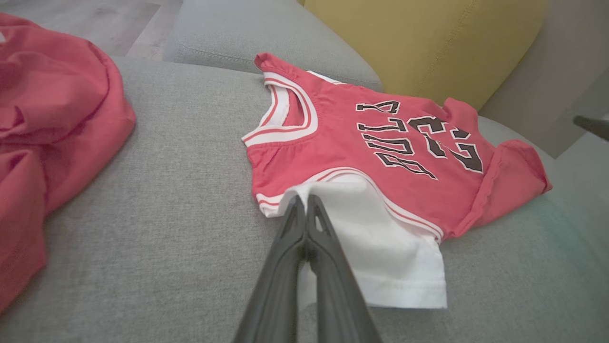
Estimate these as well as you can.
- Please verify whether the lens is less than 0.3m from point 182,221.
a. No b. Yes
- b
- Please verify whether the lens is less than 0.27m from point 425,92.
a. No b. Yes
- a
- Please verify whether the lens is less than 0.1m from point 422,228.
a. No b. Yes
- a
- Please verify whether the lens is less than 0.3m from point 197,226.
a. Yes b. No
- a
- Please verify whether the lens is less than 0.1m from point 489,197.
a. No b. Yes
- a
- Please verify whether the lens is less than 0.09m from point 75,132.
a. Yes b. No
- b
